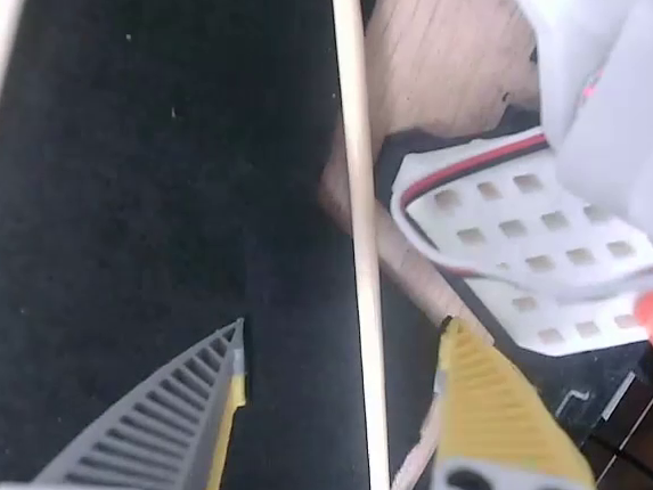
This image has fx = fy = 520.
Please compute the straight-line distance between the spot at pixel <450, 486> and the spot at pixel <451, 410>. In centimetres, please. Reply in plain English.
A straight line from the spot at pixel <450, 486> to the spot at pixel <451, 410> would be 1.8 cm long.
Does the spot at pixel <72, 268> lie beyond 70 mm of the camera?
yes
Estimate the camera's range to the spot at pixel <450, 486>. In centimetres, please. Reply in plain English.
The range from the camera to the spot at pixel <450, 486> is 7.4 cm.
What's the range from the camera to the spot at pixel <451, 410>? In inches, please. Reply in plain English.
The estimated depth of the spot at pixel <451, 410> from the camera is 3.6 in.
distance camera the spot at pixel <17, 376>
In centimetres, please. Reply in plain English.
Measured from the camera, the spot at pixel <17, 376> is 15.8 cm away.
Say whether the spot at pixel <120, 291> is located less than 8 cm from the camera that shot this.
no
